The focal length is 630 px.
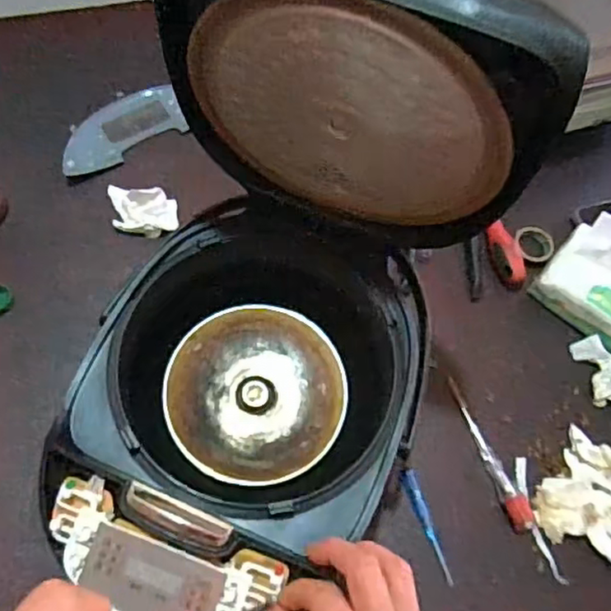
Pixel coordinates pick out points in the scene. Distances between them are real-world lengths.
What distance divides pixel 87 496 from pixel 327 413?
0.815 ft

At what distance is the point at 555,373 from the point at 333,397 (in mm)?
272

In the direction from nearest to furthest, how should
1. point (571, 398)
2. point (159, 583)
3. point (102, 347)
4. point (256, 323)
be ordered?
point (159, 583), point (102, 347), point (256, 323), point (571, 398)

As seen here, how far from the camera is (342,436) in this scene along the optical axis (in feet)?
1.938

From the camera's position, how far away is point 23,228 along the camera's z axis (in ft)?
2.431

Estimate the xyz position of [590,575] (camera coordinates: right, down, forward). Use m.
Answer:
(0.276, 0.261, 0.630)

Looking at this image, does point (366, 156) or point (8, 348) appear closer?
point (366, 156)

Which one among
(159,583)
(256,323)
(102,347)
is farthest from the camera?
(256,323)

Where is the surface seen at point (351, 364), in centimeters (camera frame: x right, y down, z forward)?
(4.4, 5.6, 60.9)

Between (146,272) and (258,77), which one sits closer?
(258,77)

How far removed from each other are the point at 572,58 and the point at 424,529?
47.0 centimetres

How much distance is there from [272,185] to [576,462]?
16.76 inches

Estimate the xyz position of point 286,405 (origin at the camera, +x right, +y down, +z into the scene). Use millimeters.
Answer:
(-19, 98, 625)

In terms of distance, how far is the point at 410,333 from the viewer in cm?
55.1

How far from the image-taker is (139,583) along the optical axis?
43.4cm

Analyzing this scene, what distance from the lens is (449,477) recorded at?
0.661 m

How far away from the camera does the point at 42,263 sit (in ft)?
2.428

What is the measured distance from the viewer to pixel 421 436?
67.5 centimetres

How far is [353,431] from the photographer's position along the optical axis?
586 millimetres

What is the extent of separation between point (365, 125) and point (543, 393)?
1.353 ft

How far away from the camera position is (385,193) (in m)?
0.499

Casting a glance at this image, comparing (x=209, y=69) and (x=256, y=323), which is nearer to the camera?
(x=209, y=69)

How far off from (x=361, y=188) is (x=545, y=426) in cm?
36.0
